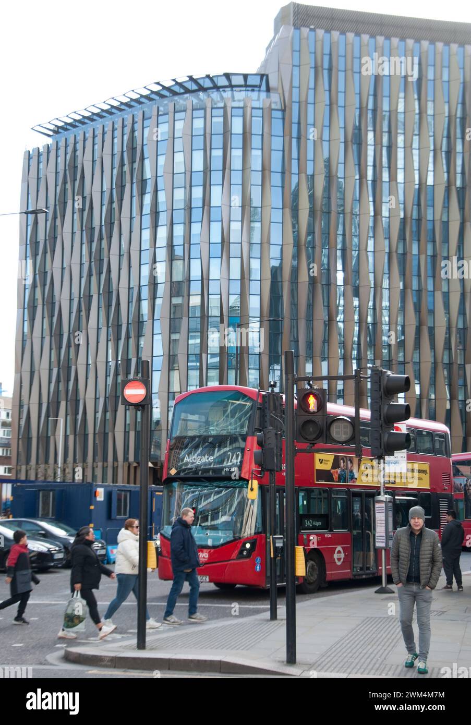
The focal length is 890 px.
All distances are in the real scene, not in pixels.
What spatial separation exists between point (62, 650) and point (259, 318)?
50.7 m

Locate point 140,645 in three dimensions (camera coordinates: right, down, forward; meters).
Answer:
(-1.14, 3.40, 10.70)

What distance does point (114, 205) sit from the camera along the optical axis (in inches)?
2660

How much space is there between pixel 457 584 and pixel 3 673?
12995 millimetres

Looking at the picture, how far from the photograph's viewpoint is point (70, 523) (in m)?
30.3

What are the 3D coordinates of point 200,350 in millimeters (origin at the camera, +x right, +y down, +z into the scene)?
(-2483, -821, 62406)

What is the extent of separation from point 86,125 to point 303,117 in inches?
735

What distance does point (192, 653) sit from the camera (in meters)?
10.5

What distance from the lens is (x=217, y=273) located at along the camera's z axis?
63188 millimetres

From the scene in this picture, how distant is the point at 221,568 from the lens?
1798 cm

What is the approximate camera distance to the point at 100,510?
30.4 metres

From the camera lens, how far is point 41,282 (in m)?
71.7

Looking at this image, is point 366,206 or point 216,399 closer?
point 216,399

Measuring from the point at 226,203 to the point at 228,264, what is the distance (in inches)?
170

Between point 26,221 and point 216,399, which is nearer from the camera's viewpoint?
point 216,399

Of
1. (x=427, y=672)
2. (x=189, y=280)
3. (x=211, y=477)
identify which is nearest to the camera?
(x=427, y=672)

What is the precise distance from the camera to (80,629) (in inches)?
501

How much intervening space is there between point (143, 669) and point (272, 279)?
53948 millimetres

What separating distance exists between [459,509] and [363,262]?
1295 inches

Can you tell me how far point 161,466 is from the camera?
62188mm

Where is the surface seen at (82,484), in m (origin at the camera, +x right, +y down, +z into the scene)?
(-5.27, 4.20, 30.75)

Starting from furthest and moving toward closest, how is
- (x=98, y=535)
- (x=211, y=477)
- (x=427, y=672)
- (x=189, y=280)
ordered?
(x=189, y=280) → (x=98, y=535) → (x=211, y=477) → (x=427, y=672)

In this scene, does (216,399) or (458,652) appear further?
(216,399)
